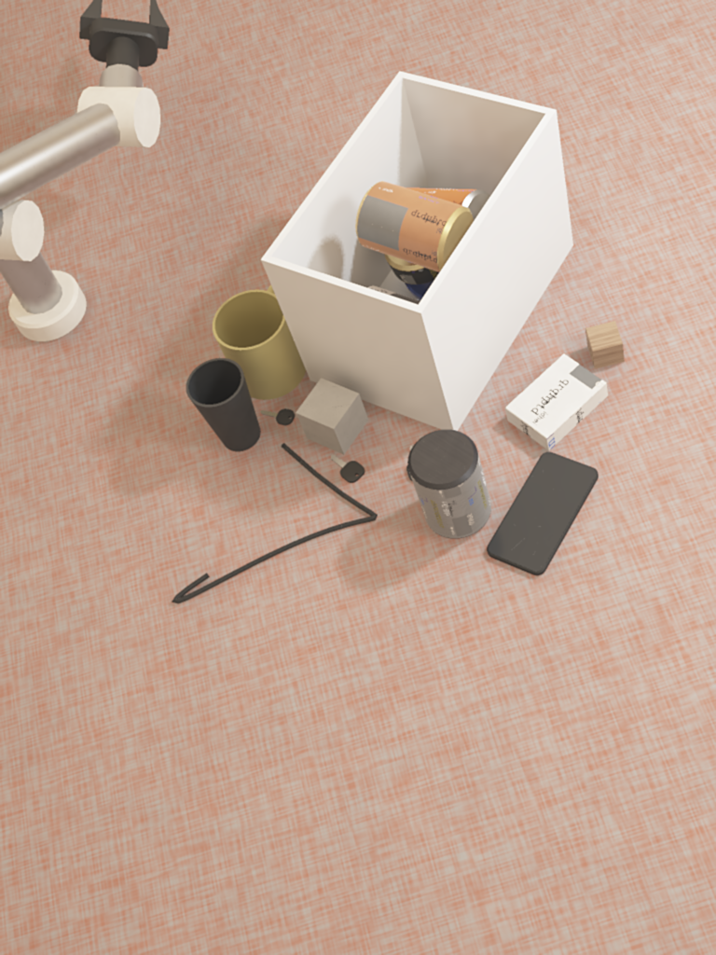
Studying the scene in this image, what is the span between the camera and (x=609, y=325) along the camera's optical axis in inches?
61.83

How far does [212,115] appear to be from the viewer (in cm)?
195.7

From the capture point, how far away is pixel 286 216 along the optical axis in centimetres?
182.0

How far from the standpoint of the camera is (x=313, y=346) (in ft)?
5.21

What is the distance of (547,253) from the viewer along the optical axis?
5.345 feet

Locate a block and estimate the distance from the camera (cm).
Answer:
(604, 344), 155.8 cm

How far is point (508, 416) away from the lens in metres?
1.56

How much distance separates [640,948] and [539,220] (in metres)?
0.79

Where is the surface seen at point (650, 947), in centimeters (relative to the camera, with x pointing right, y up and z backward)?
(26.1, -41.9, -123.9)

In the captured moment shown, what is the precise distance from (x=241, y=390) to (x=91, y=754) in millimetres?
426

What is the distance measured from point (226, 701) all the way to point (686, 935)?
0.52 meters

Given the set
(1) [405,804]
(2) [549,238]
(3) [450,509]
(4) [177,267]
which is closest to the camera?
(1) [405,804]

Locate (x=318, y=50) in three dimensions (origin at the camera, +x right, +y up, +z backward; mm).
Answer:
(-57, 609, -1982)

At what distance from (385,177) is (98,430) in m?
0.46

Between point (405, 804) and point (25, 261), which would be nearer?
point (405, 804)

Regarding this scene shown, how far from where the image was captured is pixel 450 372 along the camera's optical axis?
1510mm

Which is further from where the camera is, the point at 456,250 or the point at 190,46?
the point at 190,46

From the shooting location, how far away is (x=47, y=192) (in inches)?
76.56
